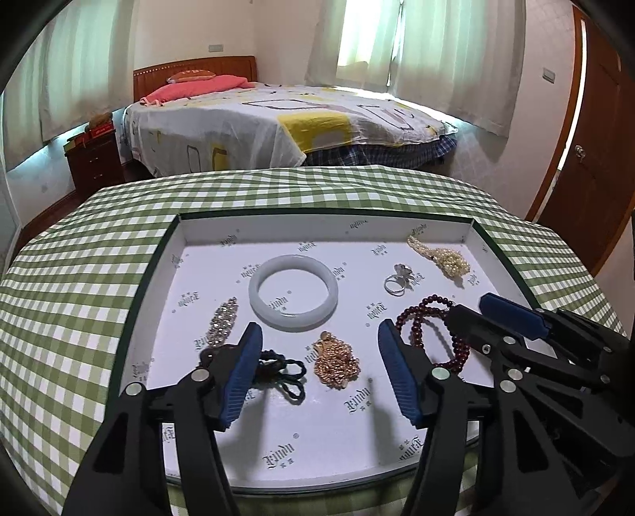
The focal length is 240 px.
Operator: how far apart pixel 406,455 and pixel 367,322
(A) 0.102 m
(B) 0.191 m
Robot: A
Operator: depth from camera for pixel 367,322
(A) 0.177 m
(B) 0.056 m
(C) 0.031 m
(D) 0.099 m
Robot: A
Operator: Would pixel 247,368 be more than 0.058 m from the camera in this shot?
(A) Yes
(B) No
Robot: A
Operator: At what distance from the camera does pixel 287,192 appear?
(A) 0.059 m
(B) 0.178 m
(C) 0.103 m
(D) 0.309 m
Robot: D
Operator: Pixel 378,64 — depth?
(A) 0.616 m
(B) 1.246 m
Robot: B
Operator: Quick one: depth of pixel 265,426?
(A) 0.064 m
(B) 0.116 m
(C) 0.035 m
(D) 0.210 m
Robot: B
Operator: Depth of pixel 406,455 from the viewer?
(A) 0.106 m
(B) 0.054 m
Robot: A
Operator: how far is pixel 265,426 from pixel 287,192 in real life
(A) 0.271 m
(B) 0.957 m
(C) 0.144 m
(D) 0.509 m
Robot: A
